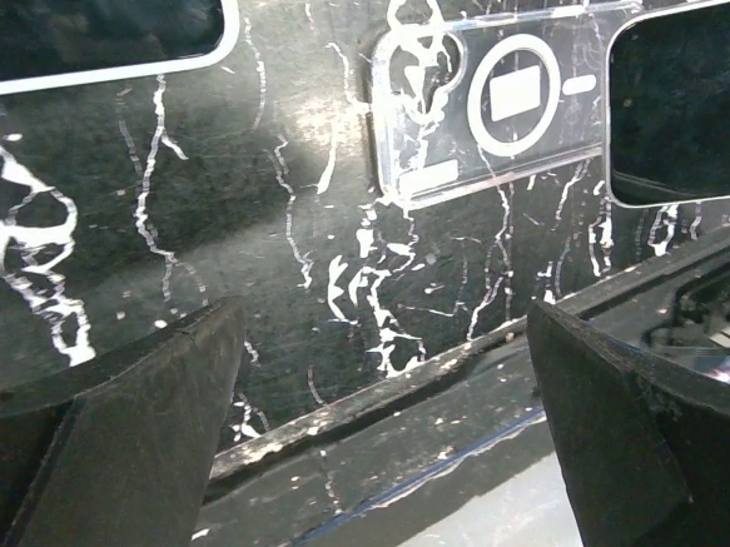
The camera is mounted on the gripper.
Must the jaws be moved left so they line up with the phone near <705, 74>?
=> no
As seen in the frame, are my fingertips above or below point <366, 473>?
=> The fingertips appear above point <366, 473> in the frame.
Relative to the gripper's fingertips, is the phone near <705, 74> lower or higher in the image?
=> In the image, the phone near <705, 74> appears higher than the gripper's fingertips.
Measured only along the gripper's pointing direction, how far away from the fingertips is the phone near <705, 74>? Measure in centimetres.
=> Something like 7.0 cm.
